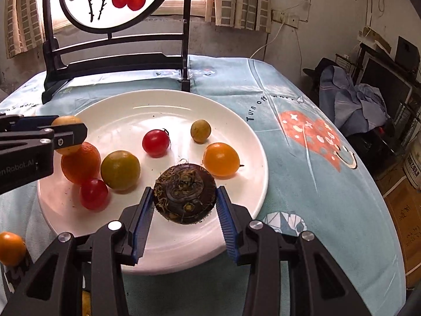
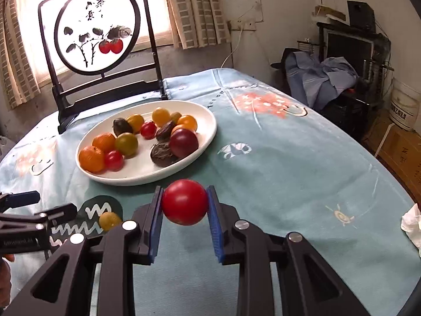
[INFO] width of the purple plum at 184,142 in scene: 3.8 centimeters.
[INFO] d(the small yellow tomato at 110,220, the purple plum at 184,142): 13.2 centimeters.
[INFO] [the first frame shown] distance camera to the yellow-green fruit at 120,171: 15.6 centimeters.
